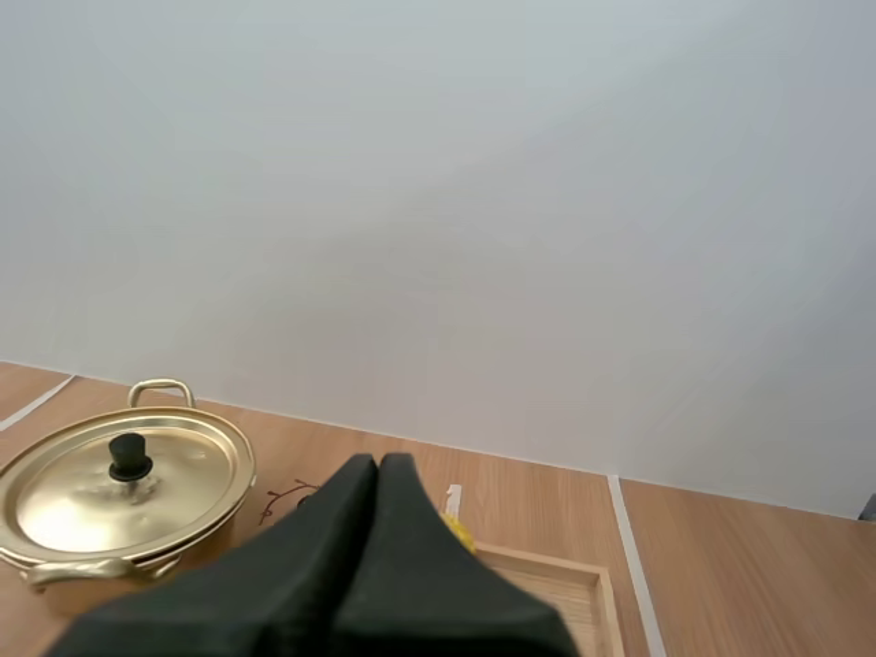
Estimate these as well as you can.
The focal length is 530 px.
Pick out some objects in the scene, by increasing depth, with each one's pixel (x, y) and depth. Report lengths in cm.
gold metal pot: [101, 508], 34.7 cm
wooden tray: [582, 594], 41.2 cm

